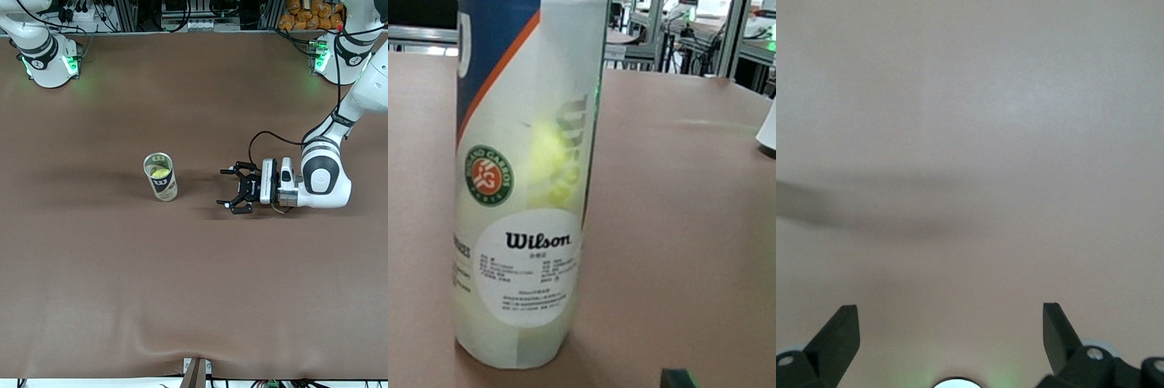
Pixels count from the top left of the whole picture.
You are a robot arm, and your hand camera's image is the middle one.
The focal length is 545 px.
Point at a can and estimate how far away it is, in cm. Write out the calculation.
Pixel: (523, 171)
Edges: (455, 163), (590, 174)
Size in pixels = √((590 − 455)² + (174 − 163)²) = 135 px
Real size ≈ 6.9 cm
Distance from the camera = focal length × real size / size in pixels = 545 × 6.9 / 135 = 27.9 cm
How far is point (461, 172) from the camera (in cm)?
27.7
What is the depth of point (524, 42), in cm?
23.5
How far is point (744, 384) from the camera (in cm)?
31.6
